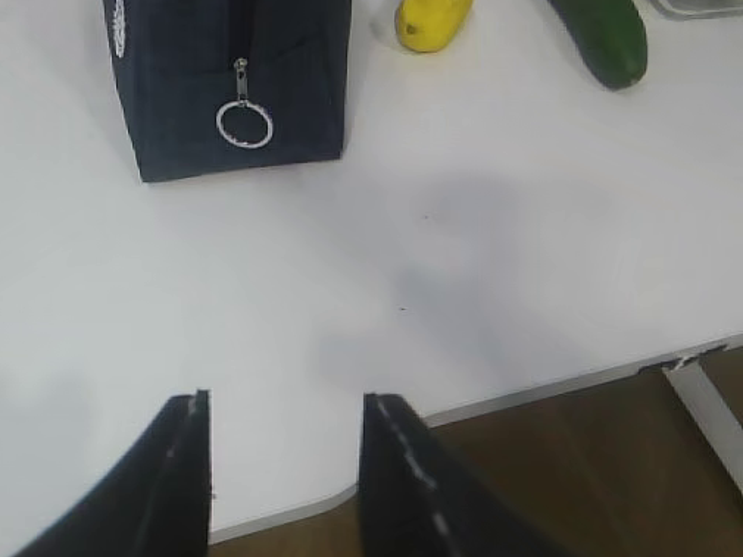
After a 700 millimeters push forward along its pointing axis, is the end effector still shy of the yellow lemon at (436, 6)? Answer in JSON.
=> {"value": false}
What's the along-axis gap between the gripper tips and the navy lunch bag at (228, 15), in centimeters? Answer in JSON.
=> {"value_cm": 25}
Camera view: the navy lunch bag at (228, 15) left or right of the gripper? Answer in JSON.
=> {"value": "left"}
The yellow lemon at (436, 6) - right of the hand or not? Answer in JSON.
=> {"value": true}
